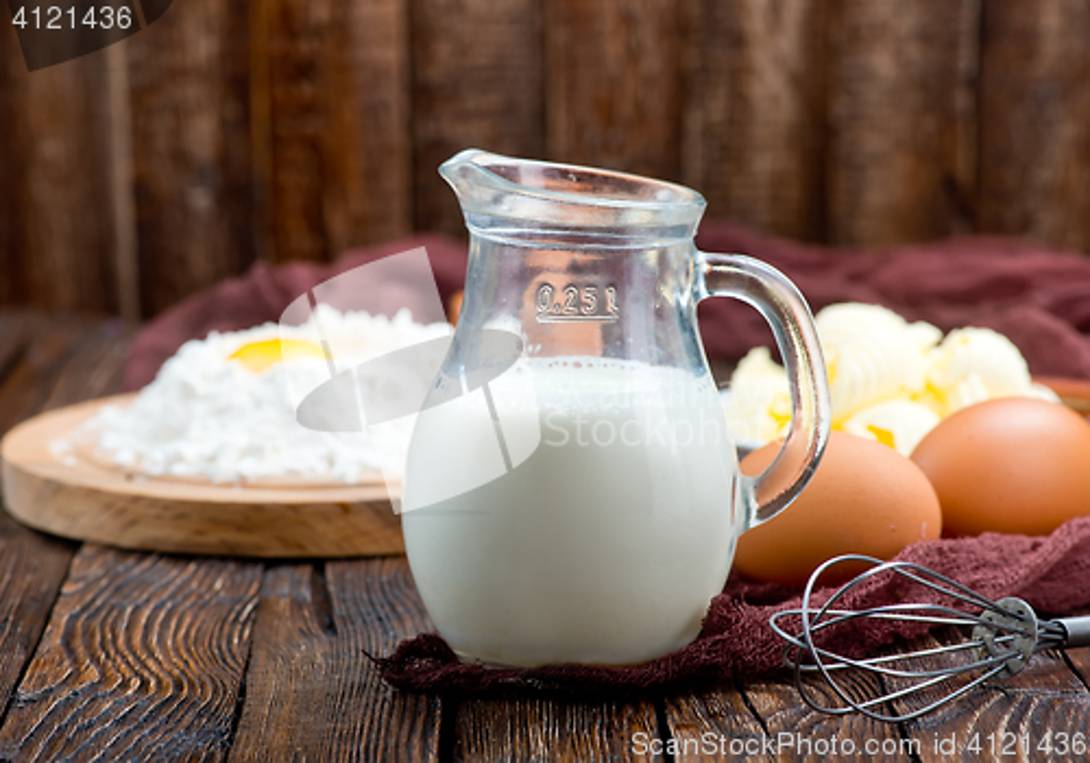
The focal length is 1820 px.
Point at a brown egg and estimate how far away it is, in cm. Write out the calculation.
Location: (840, 513)
Edges: (735, 554), (925, 480)
Span in the image = sqrt((925 - 735)^2 + (554 - 480)^2) = 204 px
True span: about 5.2 cm
Distance from the camera = focal length * true span / span in the image = 1820 * 5.2 / 204 = 46.4 cm
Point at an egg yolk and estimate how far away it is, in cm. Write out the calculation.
Location: (273, 354)
Edges: (229, 358), (321, 347)
Span in the image = sqrt((321 - 229)^2 + (358 - 347)^2) = 93 px
True span: about 3.1 cm
Distance from the camera = focal length * true span / span in the image = 1820 * 3.1 / 93 = 60.7 cm
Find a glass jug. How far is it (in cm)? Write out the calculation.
Location: (589, 421)
Edges: (563, 661), (615, 173)
Span in the image = sqrt((615 - 563)^2 + (661 - 173)^2) = 491 px
True span: about 11.2 cm
Distance from the camera = focal length * true span / span in the image = 1820 * 11.2 / 491 = 41.5 cm
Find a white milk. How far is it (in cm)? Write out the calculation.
Location: (572, 513)
Edges: (415, 574), (733, 452)
Span in the image = sqrt((733 - 415)^2 + (574 - 452)^2) = 341 px
True span: about 7.7 cm
Distance from the camera = focal length * true span / span in the image = 1820 * 7.7 / 341 = 41.1 cm
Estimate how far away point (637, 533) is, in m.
0.407
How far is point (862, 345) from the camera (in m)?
0.544
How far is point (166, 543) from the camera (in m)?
0.545
